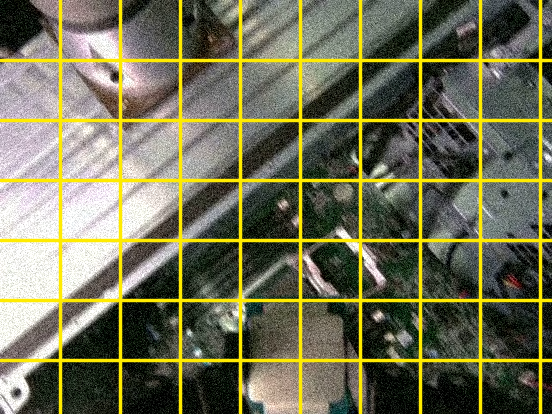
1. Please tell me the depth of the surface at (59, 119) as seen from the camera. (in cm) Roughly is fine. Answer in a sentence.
The distance from the camera to the surface at (59, 119) is 38 cm.
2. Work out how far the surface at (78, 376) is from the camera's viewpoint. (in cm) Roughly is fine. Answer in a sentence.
The surface at (78, 376) has a depth from the camera of 24 cm.
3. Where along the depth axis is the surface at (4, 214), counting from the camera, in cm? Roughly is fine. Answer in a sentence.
The z-distance from the camera to the surface at (4, 214) is 37 cm.
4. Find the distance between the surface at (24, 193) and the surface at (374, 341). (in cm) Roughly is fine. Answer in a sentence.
The direct distance between the surface at (24, 193) and the surface at (374, 341) works out to 40 cm.
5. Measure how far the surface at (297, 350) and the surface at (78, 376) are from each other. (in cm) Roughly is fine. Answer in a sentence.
A straight line from the surface at (297, 350) to the surface at (78, 376) would be 19 cm long.
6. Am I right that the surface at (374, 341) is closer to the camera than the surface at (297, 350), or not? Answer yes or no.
no
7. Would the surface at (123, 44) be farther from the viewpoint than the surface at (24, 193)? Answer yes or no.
no
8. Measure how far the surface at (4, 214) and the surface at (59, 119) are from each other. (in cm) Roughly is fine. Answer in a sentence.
The estimated distance from the surface at (59, 119) to the surface at (4, 214) is 12 cm.
